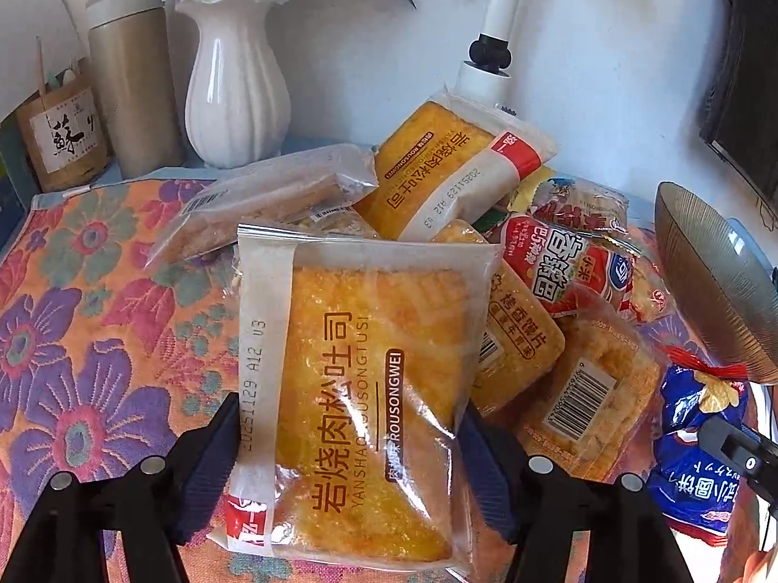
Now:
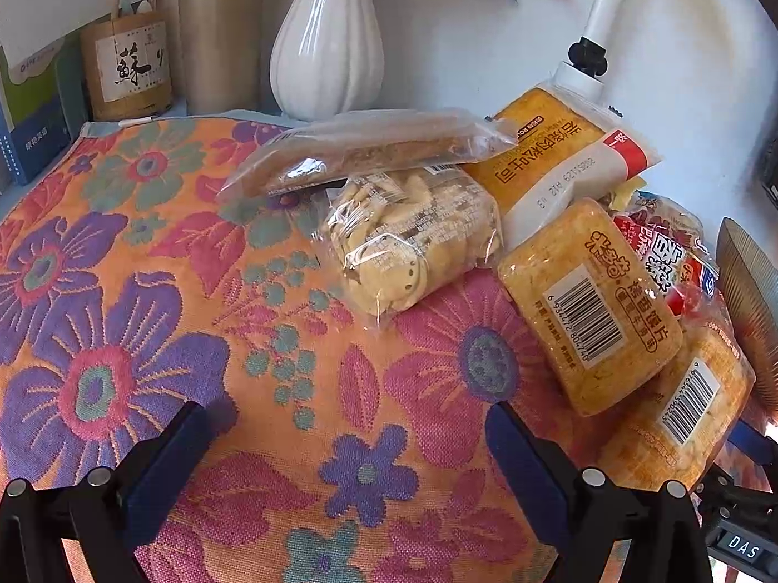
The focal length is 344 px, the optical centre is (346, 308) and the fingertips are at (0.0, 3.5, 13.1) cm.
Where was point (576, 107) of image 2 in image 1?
[467, 115]
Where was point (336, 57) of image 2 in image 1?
[239, 103]
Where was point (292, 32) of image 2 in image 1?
[199, 85]
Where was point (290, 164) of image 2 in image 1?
[195, 234]
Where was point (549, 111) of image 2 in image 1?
[439, 125]
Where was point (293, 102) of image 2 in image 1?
[210, 152]
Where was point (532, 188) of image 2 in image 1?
[420, 209]
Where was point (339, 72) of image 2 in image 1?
[245, 117]
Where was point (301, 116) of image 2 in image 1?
[220, 164]
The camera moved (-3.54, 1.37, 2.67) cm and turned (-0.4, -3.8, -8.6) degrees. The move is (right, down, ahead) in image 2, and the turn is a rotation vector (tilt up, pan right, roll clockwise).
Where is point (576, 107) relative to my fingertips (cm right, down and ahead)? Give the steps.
Match in image 1: (467, 115)
Lens distortion: too large to triangulate
Depth by eye ≈ 14.8 cm
Right of the camera ≈ 14.2 cm
Down from the camera ≈ -12.4 cm
Offset = (right, down, depth) − fingertips = (14.2, -12.4, 14.8) − (0.0, 3.5, 13.1) = (14.2, -15.9, 1.7) cm
Between the fingers? no
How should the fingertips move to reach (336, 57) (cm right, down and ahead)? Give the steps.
Match in image 1: (239, 103)
Lens distortion: too large to triangulate
Depth by eye ≈ 19.5 cm
Right of the camera ≈ -0.7 cm
Down from the camera ≈ -17.7 cm
Offset = (right, down, depth) − fingertips = (-0.7, -17.7, 19.5) − (0.0, 3.5, 13.1) = (-0.7, -21.2, 6.4) cm
Between the fingers? no
